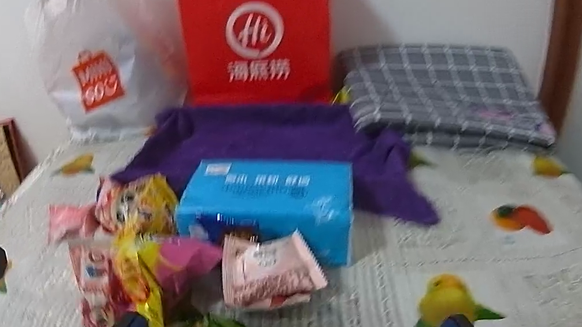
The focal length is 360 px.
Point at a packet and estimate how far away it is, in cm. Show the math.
Position in the image: (273, 274)
Edge pixels: (223, 274), (319, 267)
Size in pixels = √((319 − 223)² + (274 − 267)²) = 96 px
Real size ≈ 7.5 cm
Depth = focal length × real size ÷ size in pixels = 360 × 7.5 ÷ 96 = 28.1 cm
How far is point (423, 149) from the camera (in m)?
0.47
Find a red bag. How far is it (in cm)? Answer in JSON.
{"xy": [254, 16], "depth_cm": 46.0}
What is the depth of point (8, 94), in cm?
63.7
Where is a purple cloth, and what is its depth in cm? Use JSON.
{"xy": [276, 130], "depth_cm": 52.8}
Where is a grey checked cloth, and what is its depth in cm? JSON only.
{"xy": [443, 94], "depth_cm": 51.2}
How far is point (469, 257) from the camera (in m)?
0.32
